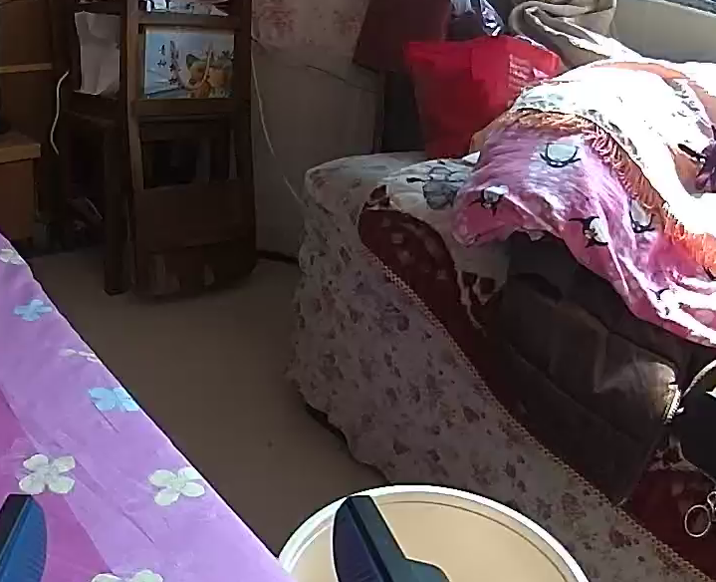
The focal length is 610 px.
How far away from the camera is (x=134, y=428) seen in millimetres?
387

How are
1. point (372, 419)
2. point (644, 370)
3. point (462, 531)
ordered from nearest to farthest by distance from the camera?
point (462, 531) < point (644, 370) < point (372, 419)

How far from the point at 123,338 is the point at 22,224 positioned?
0.439 metres

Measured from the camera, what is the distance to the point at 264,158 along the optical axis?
5.583 feet

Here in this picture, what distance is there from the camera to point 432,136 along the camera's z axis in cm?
111.8

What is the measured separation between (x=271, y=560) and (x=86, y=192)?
1.568 meters

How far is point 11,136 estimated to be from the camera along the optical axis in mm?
1396

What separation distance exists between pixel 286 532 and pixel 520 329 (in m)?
0.480

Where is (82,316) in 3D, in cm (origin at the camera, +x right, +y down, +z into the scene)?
(-66.4, 5.6, 137.3)

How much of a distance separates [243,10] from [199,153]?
0.423 meters

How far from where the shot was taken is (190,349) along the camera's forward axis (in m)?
1.323

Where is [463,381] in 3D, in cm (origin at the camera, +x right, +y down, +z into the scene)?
(14.6, 11.8, 82.1)

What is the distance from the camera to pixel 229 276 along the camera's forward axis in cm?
162.9

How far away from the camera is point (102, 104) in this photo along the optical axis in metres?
1.396

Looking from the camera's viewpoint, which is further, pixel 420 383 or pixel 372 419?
pixel 372 419

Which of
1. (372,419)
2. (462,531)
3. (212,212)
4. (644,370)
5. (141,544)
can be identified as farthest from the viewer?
(212,212)

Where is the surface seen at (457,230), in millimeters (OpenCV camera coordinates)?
(126, -75, 756)

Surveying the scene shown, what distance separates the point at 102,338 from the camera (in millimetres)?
1304

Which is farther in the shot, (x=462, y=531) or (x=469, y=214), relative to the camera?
(x=469, y=214)

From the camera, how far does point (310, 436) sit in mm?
1119

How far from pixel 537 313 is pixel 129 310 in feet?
3.523

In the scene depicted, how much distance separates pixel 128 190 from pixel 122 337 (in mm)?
352

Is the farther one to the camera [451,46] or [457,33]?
[457,33]
